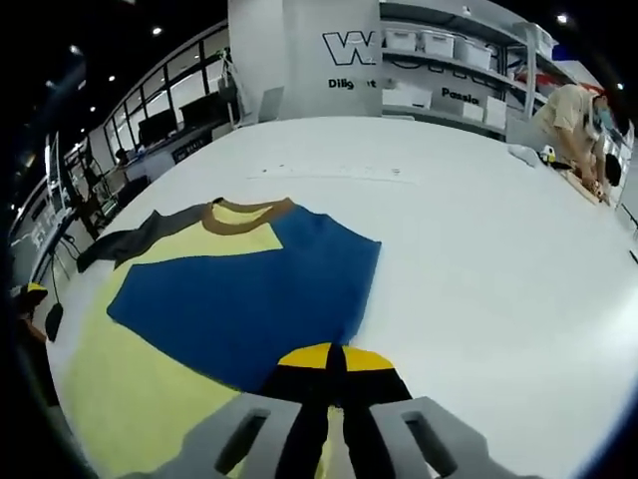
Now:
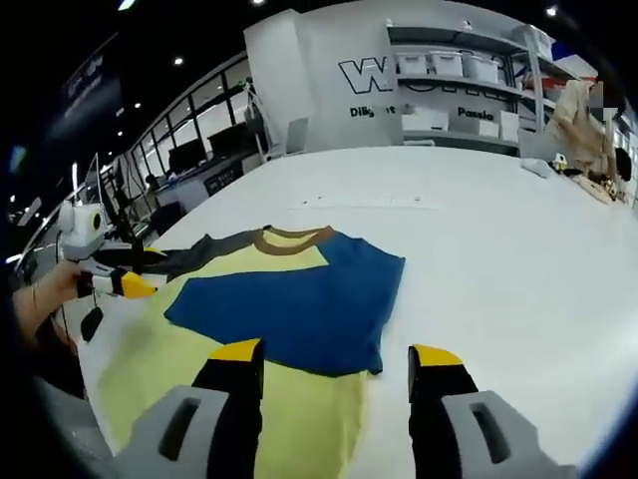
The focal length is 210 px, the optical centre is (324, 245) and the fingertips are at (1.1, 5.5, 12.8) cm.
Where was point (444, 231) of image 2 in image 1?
[426, 211]
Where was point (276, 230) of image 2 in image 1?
[228, 203]
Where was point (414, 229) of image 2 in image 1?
[391, 206]
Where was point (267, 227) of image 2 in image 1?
[218, 199]
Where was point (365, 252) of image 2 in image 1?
[329, 232]
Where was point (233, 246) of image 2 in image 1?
[180, 225]
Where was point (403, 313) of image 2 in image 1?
[377, 306]
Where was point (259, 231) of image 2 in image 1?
[209, 204]
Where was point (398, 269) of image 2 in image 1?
[372, 256]
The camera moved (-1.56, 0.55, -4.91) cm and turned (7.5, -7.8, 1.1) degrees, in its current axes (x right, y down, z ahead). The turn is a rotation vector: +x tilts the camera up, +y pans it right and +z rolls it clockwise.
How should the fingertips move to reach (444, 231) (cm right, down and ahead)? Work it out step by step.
Same point in image 1: (426, 211)
Lens distortion: too large to triangulate
Estimated depth ~ 26.8 cm
Right of the camera ~ 17.2 cm
Down from the camera ~ -2.1 cm
Offset = (right, down, depth) - fingertips = (17.2, -2.1, 26.8) - (1.1, 5.5, 12.8) = (16.1, -7.6, 14.0) cm
Between the fingers? no
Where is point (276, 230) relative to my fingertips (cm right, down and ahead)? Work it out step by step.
Same point in image 1: (228, 203)
Lens distortion: too large to triangulate
Estimated depth ~ 34.0 cm
Right of the camera ~ -8.0 cm
Down from the camera ~ -2.6 cm
Offset = (right, down, depth) - fingertips = (-8.0, -2.6, 34.0) - (1.1, 5.5, 12.8) = (-9.1, -8.1, 21.2) cm
Between the fingers? no
